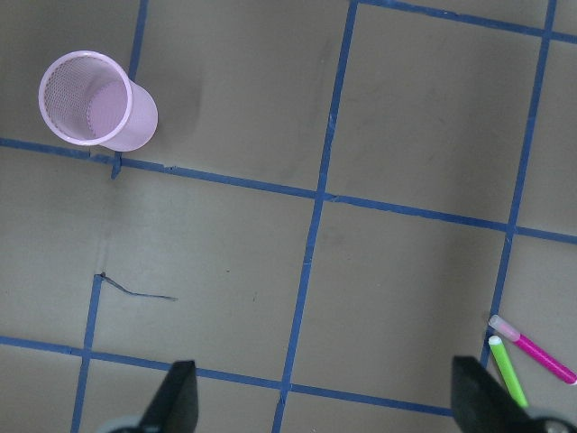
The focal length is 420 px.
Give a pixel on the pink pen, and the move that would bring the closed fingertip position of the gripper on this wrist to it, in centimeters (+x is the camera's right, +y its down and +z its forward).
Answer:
(535,347), offset (28.8, 10.3, 35.1)

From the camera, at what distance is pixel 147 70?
495 millimetres

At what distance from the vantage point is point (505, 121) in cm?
50.5

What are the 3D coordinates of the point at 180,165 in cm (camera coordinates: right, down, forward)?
(-13.1, -6.1, 50.2)

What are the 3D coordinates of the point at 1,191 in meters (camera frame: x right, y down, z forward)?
(-0.347, -0.030, 0.500)

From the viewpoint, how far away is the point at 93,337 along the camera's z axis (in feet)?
1.68

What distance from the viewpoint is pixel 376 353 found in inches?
20.35

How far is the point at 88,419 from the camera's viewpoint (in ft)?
1.69

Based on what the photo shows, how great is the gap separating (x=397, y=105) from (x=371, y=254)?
0.598ft

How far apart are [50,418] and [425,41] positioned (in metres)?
0.65

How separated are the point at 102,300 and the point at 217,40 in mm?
342

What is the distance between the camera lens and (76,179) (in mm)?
501

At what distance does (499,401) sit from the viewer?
113 millimetres

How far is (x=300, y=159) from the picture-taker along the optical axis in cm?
50.3

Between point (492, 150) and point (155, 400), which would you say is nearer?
point (155, 400)

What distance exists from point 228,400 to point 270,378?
5.9 cm

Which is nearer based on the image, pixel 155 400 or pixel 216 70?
pixel 155 400
